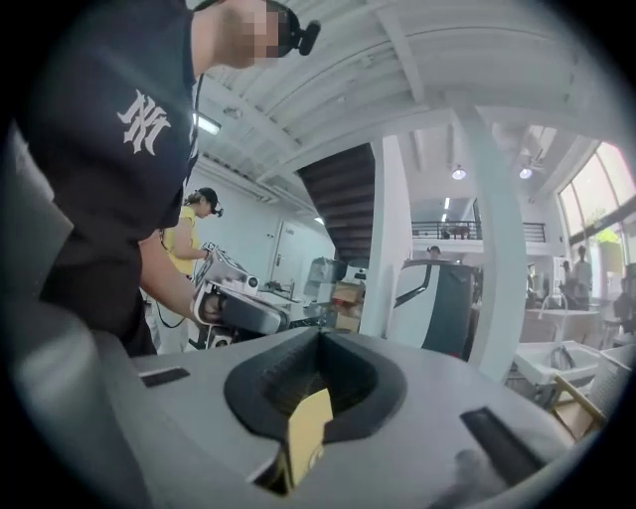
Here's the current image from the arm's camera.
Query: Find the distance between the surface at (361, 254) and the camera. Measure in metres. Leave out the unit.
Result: 3.08
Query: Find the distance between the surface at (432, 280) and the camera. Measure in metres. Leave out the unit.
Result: 0.99
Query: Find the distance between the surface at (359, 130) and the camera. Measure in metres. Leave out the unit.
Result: 1.28
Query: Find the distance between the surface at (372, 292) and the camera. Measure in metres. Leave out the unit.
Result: 1.09
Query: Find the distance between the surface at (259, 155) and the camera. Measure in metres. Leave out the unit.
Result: 2.31
